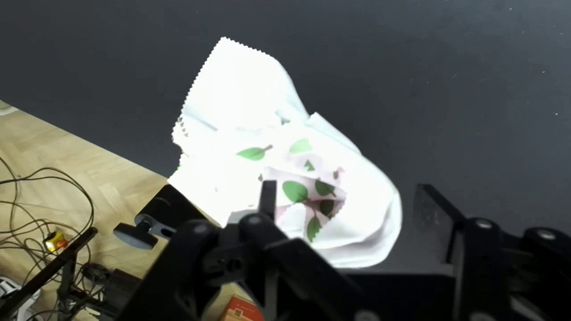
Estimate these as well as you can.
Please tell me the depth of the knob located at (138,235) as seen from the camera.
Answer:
Around 295 millimeters.
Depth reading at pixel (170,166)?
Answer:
Around 513 millimeters.
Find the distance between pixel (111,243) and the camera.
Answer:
Around 1765 millimeters.
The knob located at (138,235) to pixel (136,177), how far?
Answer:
Around 1350 millimeters.
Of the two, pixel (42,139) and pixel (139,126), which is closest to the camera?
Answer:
Pixel (139,126).
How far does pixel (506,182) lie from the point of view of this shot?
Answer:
Around 433 millimeters.
